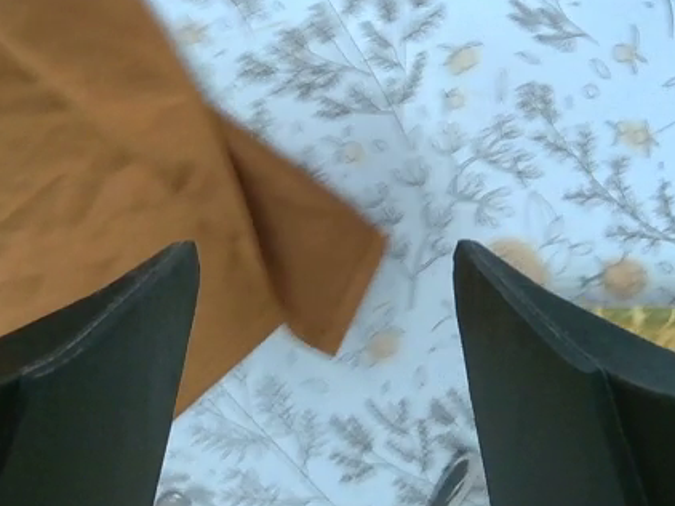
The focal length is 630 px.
Question: Quick sanity check: is the floral sheet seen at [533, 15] closer than 100 millimetres to the end effector tips?
[A] Yes
[B] No
Answer: B

Question: How far forward, along the gripper's axis, is the cloth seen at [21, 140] from the tips of the jaws?
[A] 231 millimetres
[B] 129 millimetres
Answer: B

Question: State the lateral offset of the cloth with respect to the gripper tips.
[A] 151 millimetres to the left
[B] 151 millimetres to the right
Answer: A

